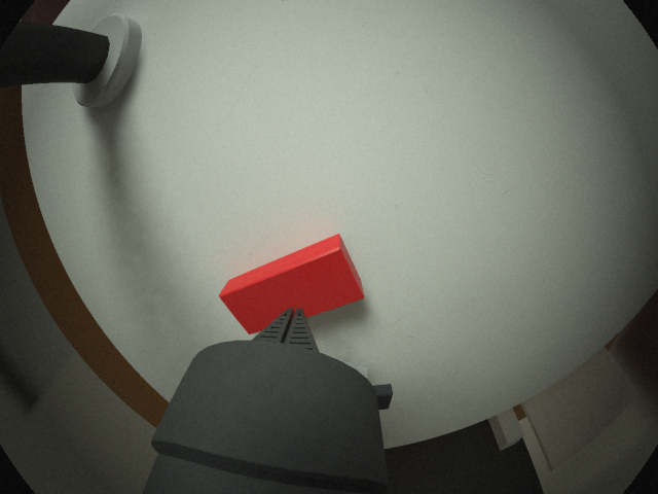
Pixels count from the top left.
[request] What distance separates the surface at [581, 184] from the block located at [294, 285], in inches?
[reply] Measured in 3D, the distance from the surface at [581, 184] to the block located at [294, 285] is 11.7 inches.
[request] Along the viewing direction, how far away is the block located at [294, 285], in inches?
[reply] In this image, the depth of the block located at [294, 285] is roughly 6.3 inches.
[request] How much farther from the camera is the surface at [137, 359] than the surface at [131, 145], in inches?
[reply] The surface at [137, 359] is farther from the camera than the surface at [131, 145] by 4.9 inches.
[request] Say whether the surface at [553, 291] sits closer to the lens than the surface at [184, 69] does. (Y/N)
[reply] N
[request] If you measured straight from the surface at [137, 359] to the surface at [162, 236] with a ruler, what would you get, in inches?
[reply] The surface at [137, 359] and the surface at [162, 236] sit about 10.4 inches from each other.
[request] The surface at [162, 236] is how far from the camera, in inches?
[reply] From the viewpoint of this photo, the surface at [162, 236] is 6.8 inches away.
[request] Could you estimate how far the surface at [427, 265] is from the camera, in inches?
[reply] The z-distance from the camera to the surface at [427, 265] is 7.1 inches.
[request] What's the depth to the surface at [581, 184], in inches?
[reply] The camera is separated from the surface at [581, 184] by 5.5 inches.
